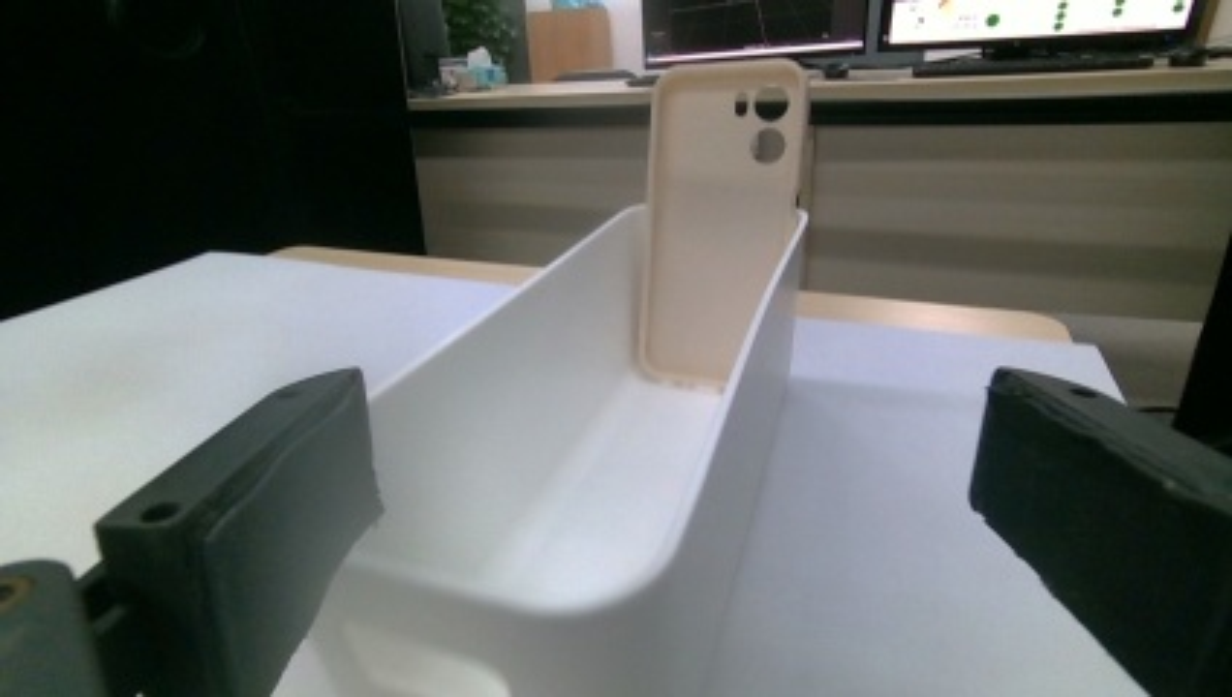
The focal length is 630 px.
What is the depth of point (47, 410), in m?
0.385
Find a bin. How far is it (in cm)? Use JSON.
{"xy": [582, 480], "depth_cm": 29.3}
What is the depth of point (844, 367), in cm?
36.8
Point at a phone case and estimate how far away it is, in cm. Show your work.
Position in the image: (722, 219)
Endpoints: (706, 382), (733, 66)
Size in the image = sqrt((733 - 706)^2 + (382 - 66)^2) = 317 px
Real size ≈ 16.6 cm
Distance = focal length * real size / size in the image = 630 * 16.6 / 317 = 33.0 cm
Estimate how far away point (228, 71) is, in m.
1.446
